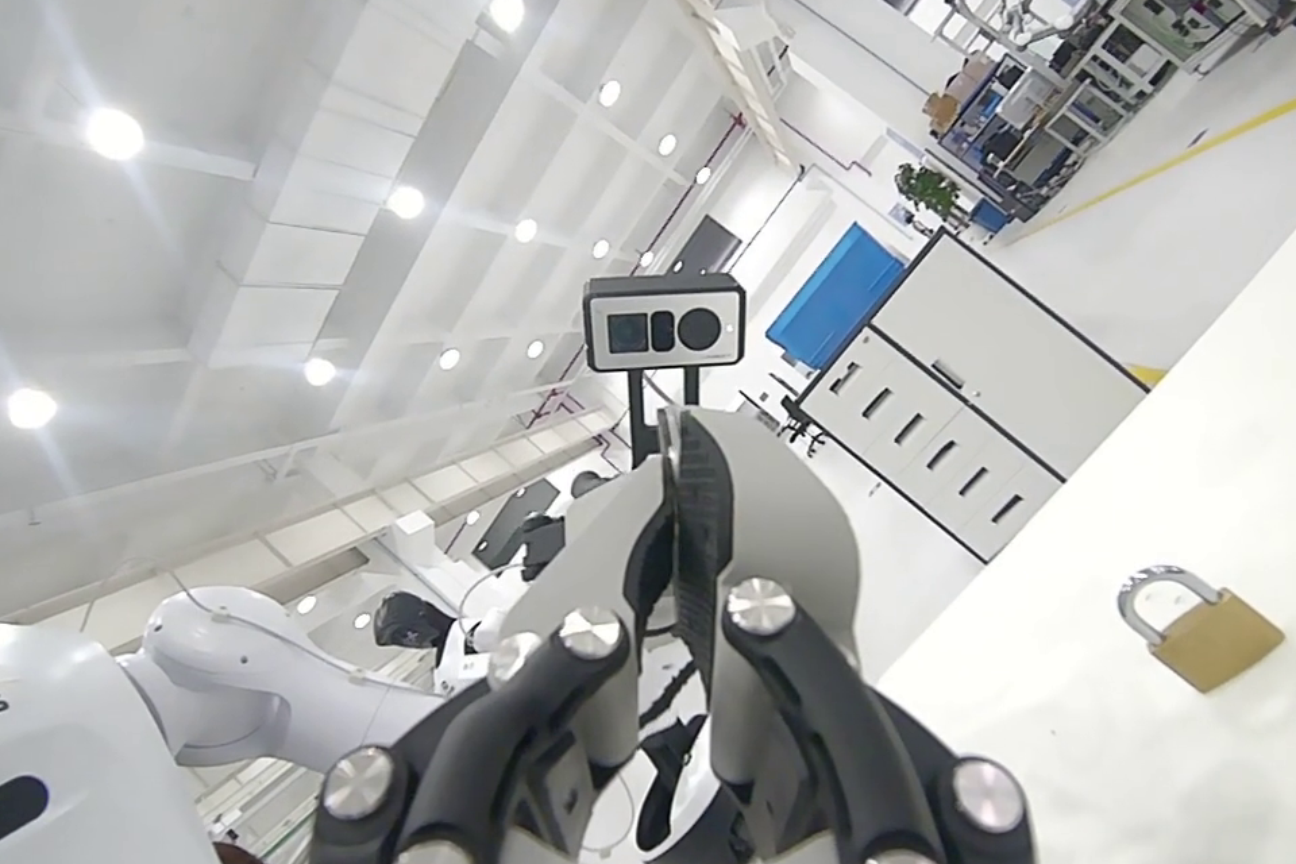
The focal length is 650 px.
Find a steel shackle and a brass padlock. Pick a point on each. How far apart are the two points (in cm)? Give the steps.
Steel shackle: at (1156, 574), depth ≈ 28.1 cm
Brass padlock: at (1222, 633), depth ≈ 27.4 cm
Gap across the image ≈ 3.6 cm
Depth gap = 28.1 − 27.4 = 0.7 cm
Total distance = √(gap across the image² + depth gap²) = √(3.6² + 0.7²) = 3.7 cm
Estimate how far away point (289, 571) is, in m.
4.49
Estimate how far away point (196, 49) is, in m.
2.62
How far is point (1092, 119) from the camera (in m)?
4.83
